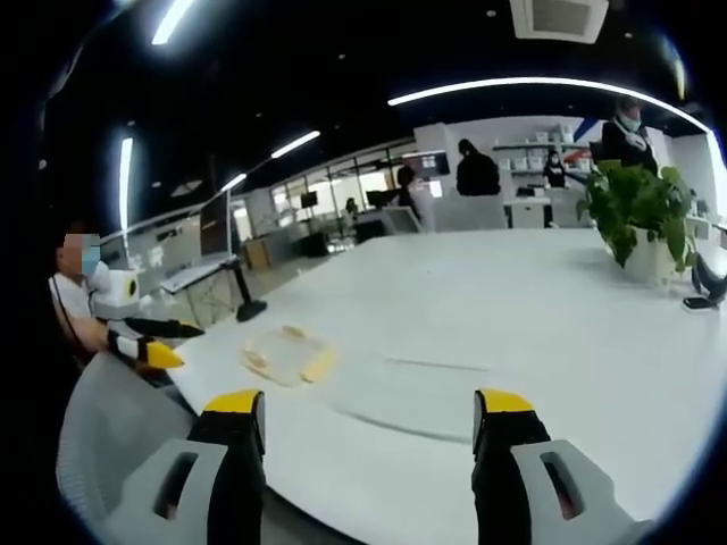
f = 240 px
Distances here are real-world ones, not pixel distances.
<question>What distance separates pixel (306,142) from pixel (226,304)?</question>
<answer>5.25 m</answer>
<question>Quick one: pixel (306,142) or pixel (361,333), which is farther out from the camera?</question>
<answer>pixel (306,142)</answer>
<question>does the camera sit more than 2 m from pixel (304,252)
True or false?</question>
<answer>true</answer>
